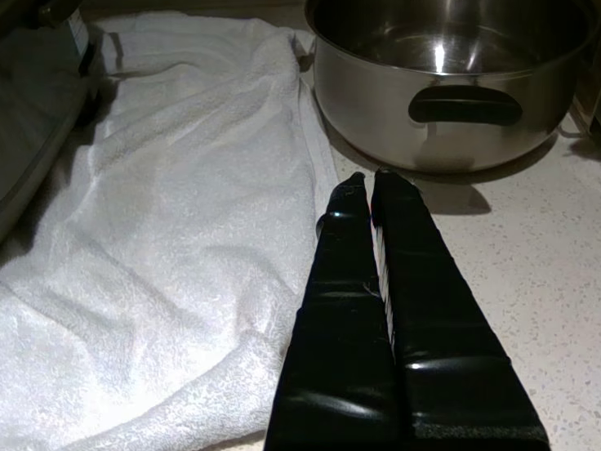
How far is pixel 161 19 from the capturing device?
25.43 inches

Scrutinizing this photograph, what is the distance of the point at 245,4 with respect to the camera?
682mm

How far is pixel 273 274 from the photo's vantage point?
1.235ft

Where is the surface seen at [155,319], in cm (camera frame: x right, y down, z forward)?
(-9.9, 6.5, 37.2)

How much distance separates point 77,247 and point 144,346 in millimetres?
120

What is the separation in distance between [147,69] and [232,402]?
0.44 meters

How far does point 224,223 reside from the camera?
1.423 ft

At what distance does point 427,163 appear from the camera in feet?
1.44

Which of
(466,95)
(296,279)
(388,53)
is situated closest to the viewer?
(466,95)

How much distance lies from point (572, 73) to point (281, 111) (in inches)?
10.71

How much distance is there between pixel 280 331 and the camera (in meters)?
0.33

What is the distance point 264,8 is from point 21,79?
358 millimetres

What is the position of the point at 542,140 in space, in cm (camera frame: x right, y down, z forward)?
(20.9, -7.3, 44.2)

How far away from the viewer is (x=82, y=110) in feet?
1.73

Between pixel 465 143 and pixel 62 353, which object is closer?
pixel 62 353

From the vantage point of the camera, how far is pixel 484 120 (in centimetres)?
33.3

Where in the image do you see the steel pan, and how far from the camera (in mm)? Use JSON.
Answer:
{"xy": [450, 55], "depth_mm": 549}

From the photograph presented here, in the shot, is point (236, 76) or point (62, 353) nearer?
point (62, 353)
